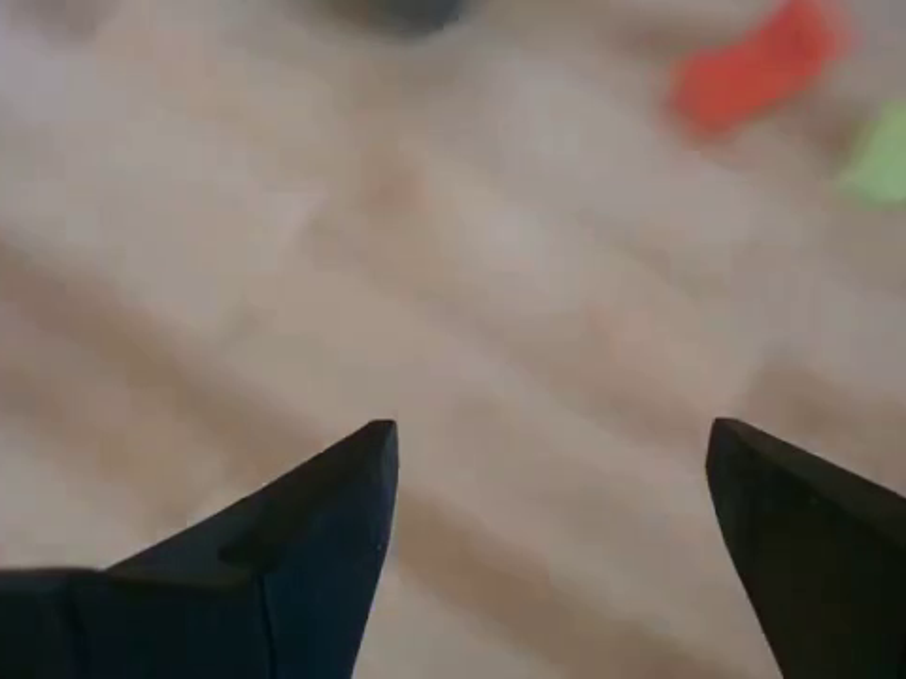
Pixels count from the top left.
The correct sideways move for the gripper to avoid the green block seen at <899, 153> is to the left.
With the red block seen at <754, 68> as the reference, the green block seen at <899, 153> lies to the right in the picture.
